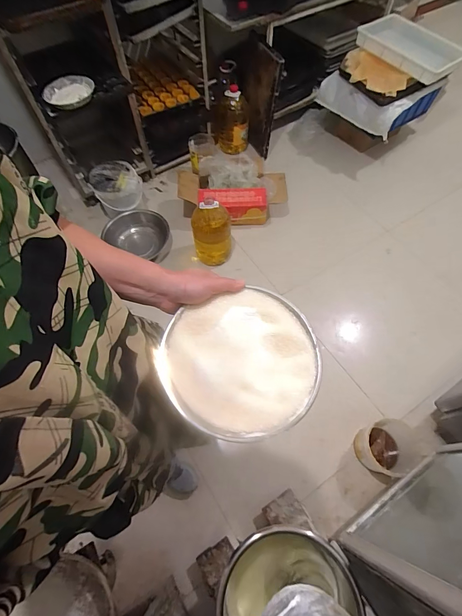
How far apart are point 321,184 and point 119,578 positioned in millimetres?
2336

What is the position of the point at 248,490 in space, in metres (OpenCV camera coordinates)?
(0.070, 0.723, 1.266)

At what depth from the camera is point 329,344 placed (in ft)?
5.33

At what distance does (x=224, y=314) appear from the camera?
0.47 meters

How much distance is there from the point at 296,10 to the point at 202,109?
746mm

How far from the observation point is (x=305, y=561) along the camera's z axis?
95.8cm

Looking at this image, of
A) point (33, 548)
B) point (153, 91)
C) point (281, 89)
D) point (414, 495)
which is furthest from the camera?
point (281, 89)

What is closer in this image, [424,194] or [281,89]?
[424,194]

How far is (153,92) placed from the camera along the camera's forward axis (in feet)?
6.62

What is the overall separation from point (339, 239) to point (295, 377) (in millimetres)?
1683

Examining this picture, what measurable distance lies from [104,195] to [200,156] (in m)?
0.67

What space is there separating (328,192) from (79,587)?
7.430 feet

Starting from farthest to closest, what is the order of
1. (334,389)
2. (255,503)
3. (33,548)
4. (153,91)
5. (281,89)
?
(281,89)
(153,91)
(334,389)
(255,503)
(33,548)

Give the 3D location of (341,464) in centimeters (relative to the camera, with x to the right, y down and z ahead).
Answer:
(47.0, 66.6, 135.7)

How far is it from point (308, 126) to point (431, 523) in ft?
8.34

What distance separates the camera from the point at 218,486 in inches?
50.23

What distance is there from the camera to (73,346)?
321 millimetres

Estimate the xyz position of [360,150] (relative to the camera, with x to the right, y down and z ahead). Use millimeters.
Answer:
(958, -1163, 2353)

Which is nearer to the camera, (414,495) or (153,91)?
(414,495)

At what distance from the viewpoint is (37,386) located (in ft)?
0.78

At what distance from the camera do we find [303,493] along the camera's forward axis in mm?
1256

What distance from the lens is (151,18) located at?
62.40 inches
